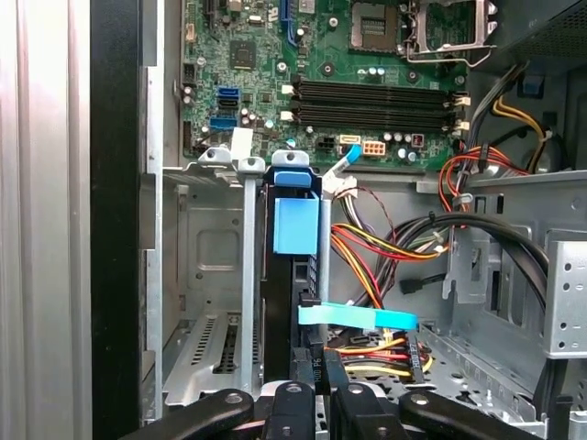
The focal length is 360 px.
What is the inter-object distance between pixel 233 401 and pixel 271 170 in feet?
0.335

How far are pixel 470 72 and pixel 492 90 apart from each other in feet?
0.095

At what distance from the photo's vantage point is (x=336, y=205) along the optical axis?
0.320 metres

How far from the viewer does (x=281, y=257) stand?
0.571 ft

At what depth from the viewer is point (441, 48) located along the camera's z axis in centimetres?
30.1

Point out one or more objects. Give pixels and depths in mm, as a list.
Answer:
- disk (295,276): 177 mm
- motherboard (321,55): 303 mm

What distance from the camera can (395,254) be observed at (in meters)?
0.268

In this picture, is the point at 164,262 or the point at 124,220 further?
the point at 164,262

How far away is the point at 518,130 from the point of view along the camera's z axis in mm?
335

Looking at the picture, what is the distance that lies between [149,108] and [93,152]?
0.095 feet

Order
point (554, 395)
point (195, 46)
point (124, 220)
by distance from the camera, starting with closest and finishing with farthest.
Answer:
1. point (124, 220)
2. point (554, 395)
3. point (195, 46)

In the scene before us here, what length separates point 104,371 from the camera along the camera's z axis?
0.485 ft

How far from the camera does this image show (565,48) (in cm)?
28.0

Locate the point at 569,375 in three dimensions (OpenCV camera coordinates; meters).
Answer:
(0.157, 0.086, 0.204)

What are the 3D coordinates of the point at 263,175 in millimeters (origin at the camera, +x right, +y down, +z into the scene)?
(-14, -23, 170)

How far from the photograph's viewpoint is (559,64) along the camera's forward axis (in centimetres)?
30.9

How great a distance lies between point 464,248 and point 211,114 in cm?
23.0

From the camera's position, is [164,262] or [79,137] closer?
[164,262]
